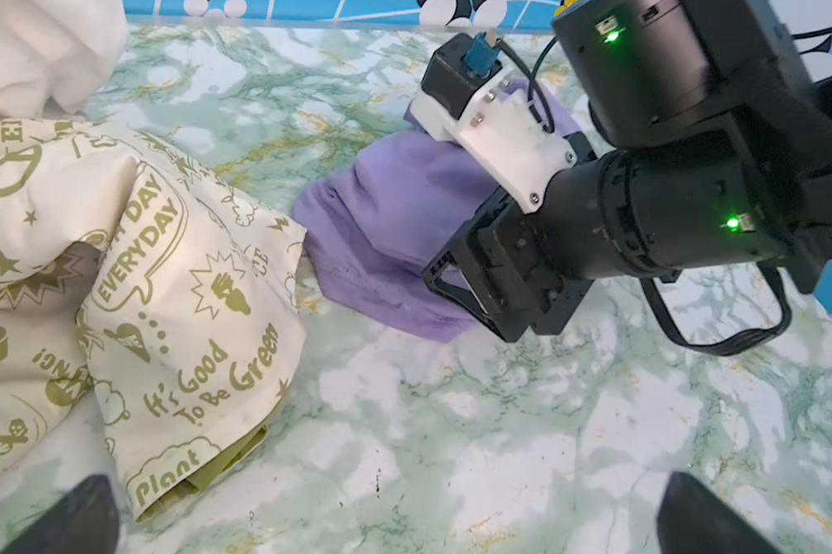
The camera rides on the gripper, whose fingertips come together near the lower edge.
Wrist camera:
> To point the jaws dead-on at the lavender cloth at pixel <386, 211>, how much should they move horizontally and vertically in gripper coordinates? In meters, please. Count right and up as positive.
0.01, -0.09
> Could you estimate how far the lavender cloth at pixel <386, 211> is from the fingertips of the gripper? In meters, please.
0.28
